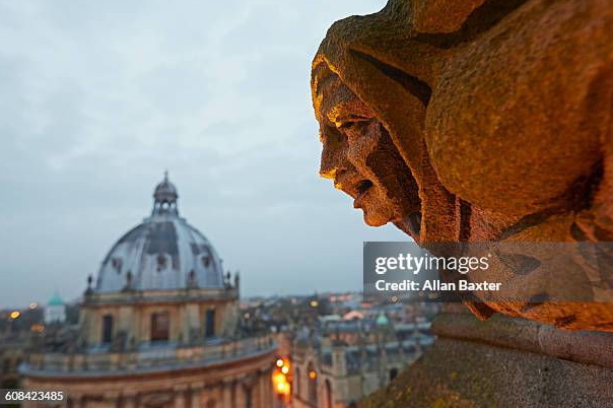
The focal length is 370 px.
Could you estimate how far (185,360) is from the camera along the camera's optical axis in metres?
26.2

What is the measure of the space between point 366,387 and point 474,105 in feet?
97.1

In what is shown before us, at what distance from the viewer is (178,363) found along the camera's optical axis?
25821 millimetres

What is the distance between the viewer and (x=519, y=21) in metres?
1.17

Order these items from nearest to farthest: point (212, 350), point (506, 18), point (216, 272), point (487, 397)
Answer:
1. point (506, 18)
2. point (487, 397)
3. point (212, 350)
4. point (216, 272)

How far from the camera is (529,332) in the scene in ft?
8.43

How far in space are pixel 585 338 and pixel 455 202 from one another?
123cm

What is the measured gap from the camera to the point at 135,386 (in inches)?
971

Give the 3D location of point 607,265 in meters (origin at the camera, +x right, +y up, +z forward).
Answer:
(0.94, -0.19, 1.15)

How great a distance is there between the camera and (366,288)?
2313 millimetres

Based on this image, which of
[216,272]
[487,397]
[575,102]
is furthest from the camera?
[216,272]

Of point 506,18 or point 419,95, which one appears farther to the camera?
point 419,95

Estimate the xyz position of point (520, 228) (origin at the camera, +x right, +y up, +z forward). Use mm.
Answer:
(777, -90, 1346)

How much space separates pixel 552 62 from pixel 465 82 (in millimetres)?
271

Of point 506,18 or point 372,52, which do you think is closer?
point 506,18

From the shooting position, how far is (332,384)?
27517mm

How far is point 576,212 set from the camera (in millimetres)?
1191

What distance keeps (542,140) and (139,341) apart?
101 ft

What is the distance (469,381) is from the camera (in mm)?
2924

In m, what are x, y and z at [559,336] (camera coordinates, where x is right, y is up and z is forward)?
(1.56, -0.82, 2.28)

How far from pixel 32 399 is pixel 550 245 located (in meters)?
31.0

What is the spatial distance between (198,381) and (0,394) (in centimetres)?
1366

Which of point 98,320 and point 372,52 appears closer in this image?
point 372,52
